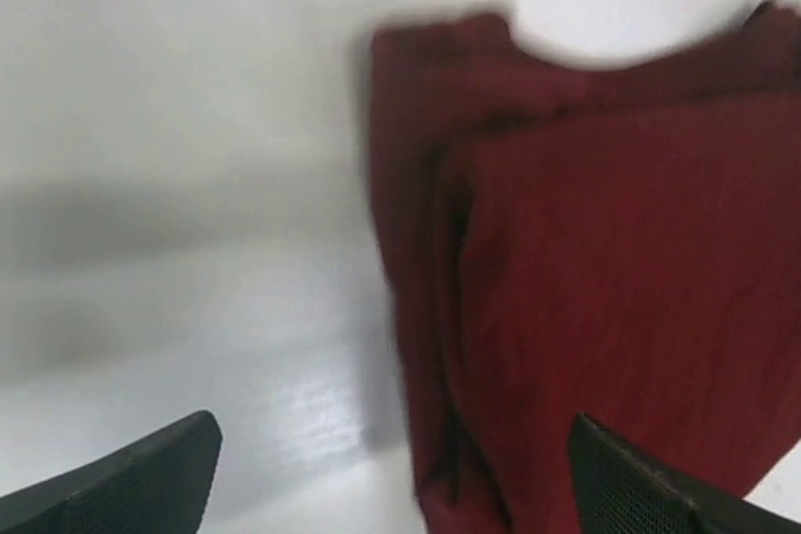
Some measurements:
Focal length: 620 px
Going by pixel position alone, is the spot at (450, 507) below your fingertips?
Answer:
yes
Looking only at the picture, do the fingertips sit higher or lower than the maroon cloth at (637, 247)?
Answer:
lower
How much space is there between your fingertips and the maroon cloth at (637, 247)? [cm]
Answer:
11.9 cm
